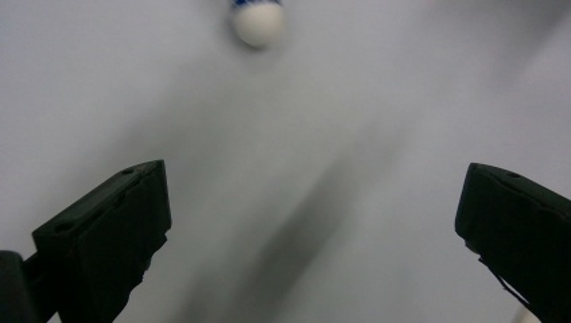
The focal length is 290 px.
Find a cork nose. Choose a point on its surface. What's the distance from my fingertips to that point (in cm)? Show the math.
Where the fingertips would meet: at (310, 181), depth ≈ 11.4 cm
Cork nose: at (257, 22), depth ≈ 14.2 cm
Forward = object depth - fingertip depth = 14.2 - 11.4 = 2.8 cm
Right of the fingertips ≈ -2.3 cm
Down from the fingertips ≈ -7.6 cm
Straight-line distance = √(forward² + right² + down²) = √(2.8² + (-2.3)² + (-7.6)²) = 8.4 cm
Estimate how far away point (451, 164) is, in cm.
16.6
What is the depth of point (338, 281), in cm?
15.2
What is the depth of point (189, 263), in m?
0.147
